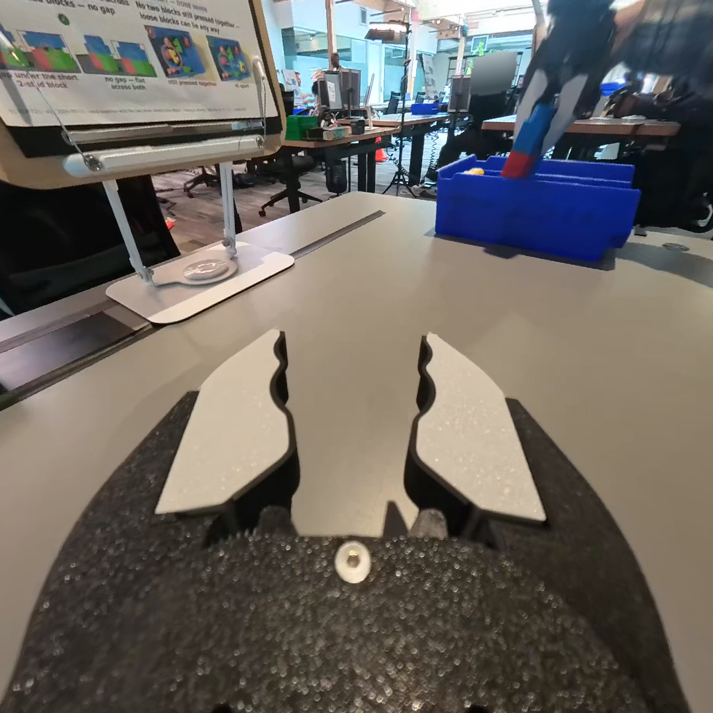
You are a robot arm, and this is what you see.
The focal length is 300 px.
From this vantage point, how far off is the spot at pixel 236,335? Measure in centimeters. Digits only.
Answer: 32.9
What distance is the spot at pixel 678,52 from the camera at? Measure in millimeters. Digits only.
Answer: 373
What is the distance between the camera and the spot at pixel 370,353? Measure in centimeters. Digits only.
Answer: 30.3
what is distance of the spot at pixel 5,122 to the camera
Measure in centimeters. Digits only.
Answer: 22.4
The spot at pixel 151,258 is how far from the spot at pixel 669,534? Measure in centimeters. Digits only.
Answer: 130.5
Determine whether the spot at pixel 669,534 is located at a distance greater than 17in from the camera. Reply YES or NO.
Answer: NO
